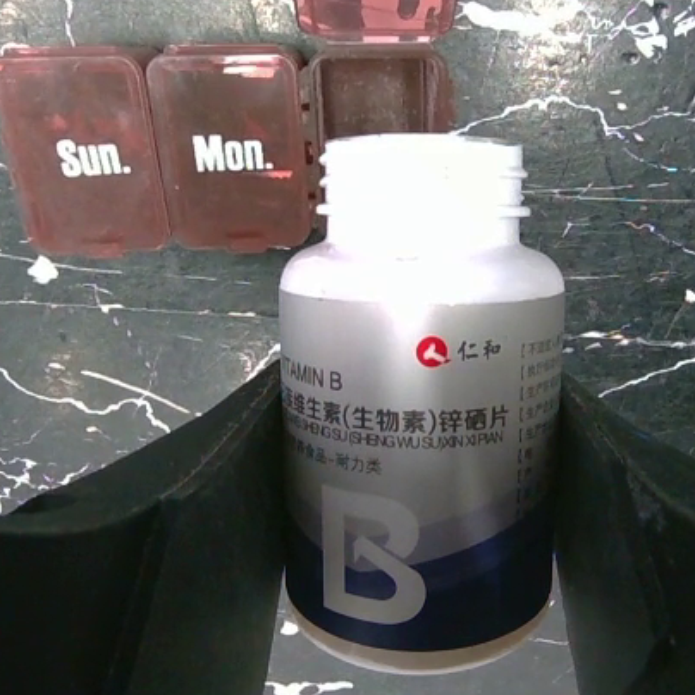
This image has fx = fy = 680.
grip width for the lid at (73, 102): 2.7 cm
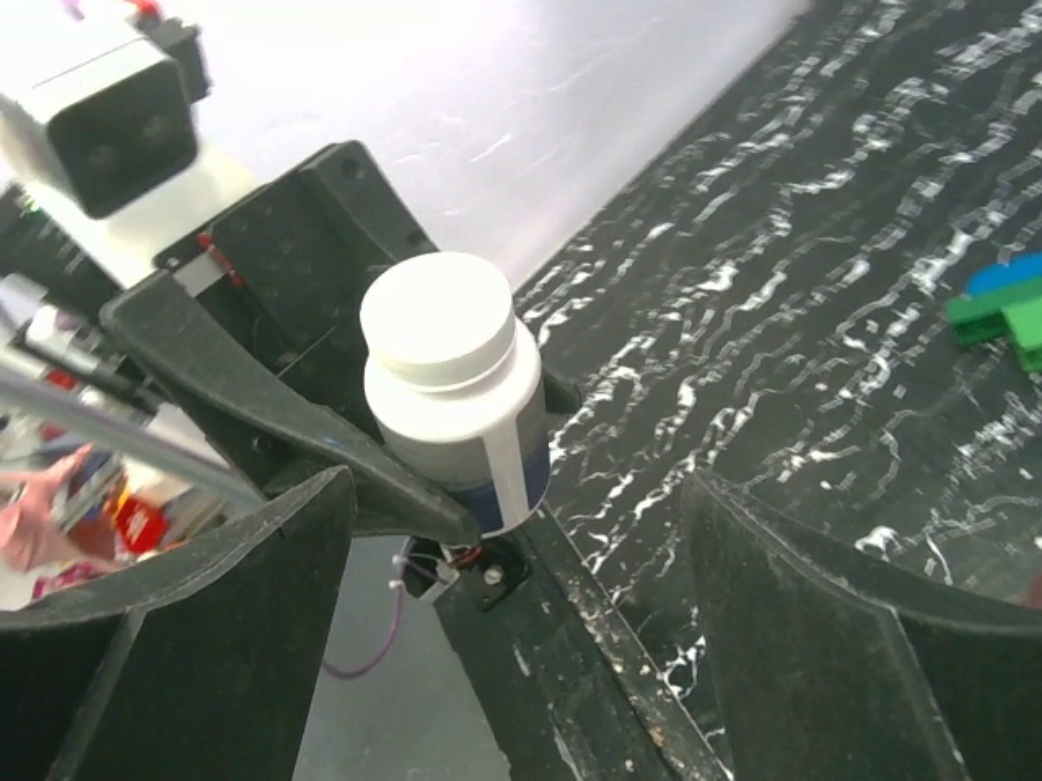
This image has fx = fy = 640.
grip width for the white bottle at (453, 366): 4.7 cm
